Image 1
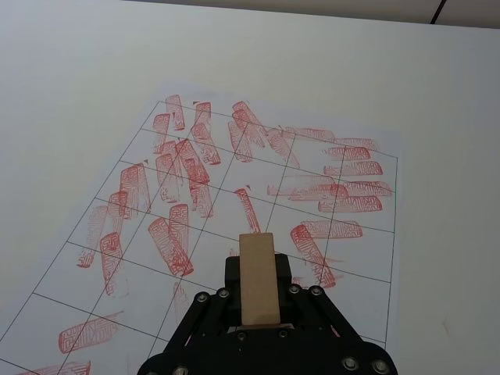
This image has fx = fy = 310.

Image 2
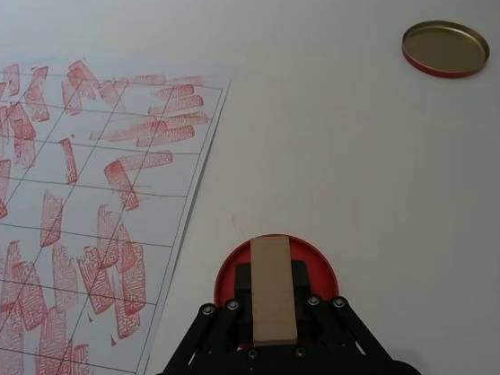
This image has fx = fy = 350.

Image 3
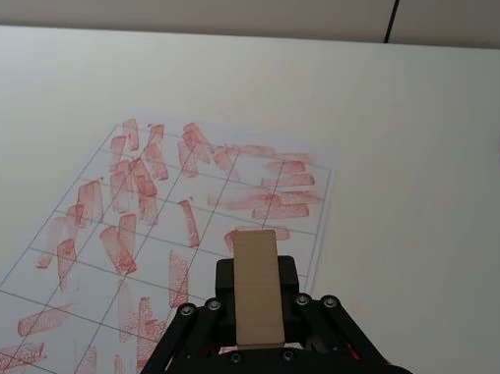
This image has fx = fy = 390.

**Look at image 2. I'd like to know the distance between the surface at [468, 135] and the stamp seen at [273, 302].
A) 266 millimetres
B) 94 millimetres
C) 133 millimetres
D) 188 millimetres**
D)

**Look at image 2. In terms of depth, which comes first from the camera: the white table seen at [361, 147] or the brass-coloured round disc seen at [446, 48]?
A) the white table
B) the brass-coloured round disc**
A)

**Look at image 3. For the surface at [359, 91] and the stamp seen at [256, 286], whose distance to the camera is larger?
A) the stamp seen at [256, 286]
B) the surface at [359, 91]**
B)

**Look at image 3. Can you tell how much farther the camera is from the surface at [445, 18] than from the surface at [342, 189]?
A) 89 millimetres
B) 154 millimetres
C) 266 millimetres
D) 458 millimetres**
A)

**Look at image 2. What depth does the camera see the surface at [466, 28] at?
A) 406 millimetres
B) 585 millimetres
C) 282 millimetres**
C)

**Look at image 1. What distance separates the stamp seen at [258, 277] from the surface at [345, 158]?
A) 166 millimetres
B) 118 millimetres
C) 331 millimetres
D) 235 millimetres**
B)

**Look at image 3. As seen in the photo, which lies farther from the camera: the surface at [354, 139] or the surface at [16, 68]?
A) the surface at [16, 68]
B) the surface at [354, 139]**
A)

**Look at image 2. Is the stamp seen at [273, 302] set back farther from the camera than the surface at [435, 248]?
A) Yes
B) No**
B)

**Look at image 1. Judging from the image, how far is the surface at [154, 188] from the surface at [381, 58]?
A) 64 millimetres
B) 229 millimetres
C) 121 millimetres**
B)

